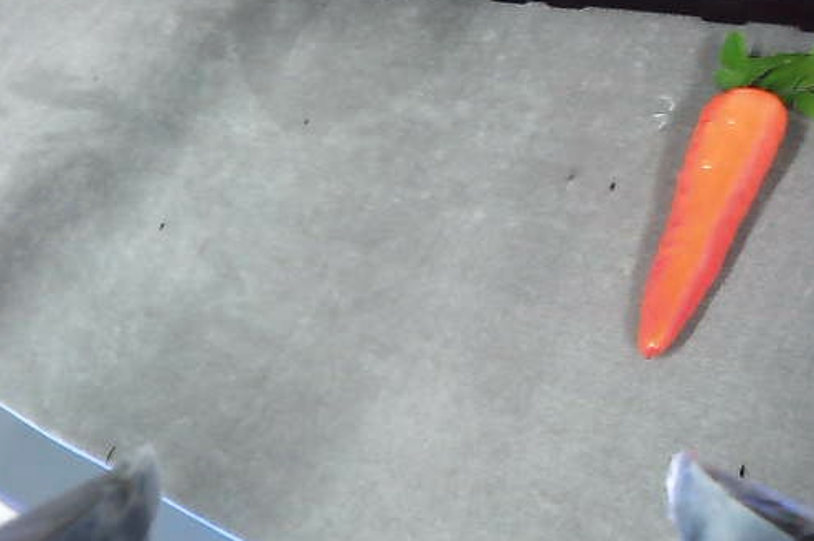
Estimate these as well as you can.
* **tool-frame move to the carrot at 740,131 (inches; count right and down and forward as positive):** +6.0, -1.3, +9.8
